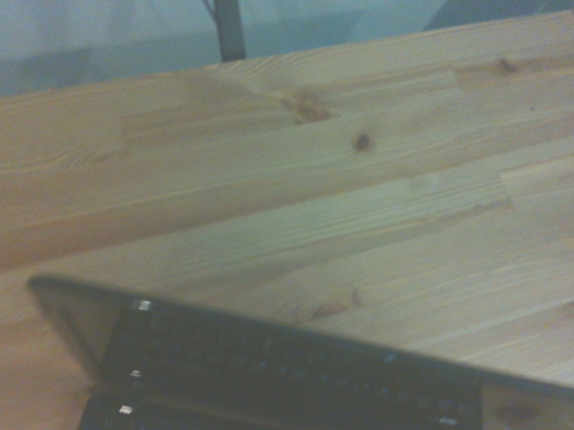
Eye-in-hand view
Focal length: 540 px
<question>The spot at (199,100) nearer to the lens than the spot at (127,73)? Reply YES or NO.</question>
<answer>YES.</answer>
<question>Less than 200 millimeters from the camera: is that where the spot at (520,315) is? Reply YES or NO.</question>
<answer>NO.</answer>
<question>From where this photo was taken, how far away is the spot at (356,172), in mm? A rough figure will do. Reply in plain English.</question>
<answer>The camera is 520 millimeters from the spot at (356,172).</answer>
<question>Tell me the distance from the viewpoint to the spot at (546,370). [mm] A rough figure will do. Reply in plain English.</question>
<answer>Somewhere near 463 millimeters.</answer>
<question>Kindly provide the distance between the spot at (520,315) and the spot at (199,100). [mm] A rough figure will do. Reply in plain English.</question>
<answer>That's roughly 357 millimeters.</answer>
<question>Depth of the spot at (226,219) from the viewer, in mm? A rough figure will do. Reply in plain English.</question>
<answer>483 millimeters or so.</answer>
